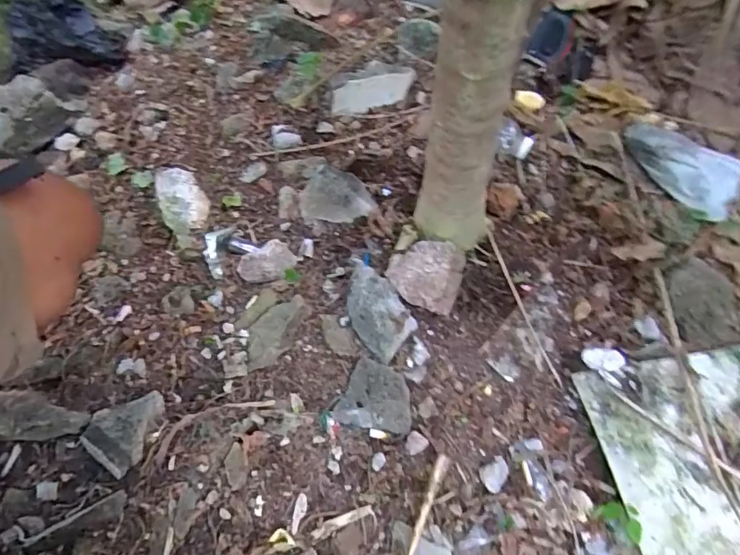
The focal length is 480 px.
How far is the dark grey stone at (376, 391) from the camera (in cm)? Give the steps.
Endpoints: (340, 399), (410, 430)
True size ~ 9.2 cm
Apparent size = sqrt((410 - 340)**2 + (430 - 399)**2) = 77 px
Distance = focal length * true size / apparent size = 480 * 9.2 / 77 = 57.4 cm
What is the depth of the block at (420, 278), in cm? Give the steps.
Endpoints: (391, 260), (460, 286)
True size ~ 9.5 cm
Apparent size = sqrt((460 - 391)**2 + (286 - 260)**2) = 74 px
Distance = focal length * true size / apparent size = 480 * 9.5 / 74 = 61.6 cm
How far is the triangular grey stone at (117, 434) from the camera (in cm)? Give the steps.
Endpoints: (94, 459), (160, 393)
True size ~ 10.5 cm
Apparent size = sqrt((160 - 94)**2 + (459 - 393)**2) = 93 px
Distance = focal length * true size / apparent size = 480 * 10.5 / 93 = 54.2 cm
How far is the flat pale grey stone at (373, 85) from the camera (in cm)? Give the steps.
Endpoints: (331, 100), (415, 73)
True size ~ 14.1 cm
Apparent size = sqrt((415 - 331)**2 + (100 - 73)**2) = 88 px
Distance = focal length * true size / apparent size = 480 * 14.1 / 88 = 76.9 cm
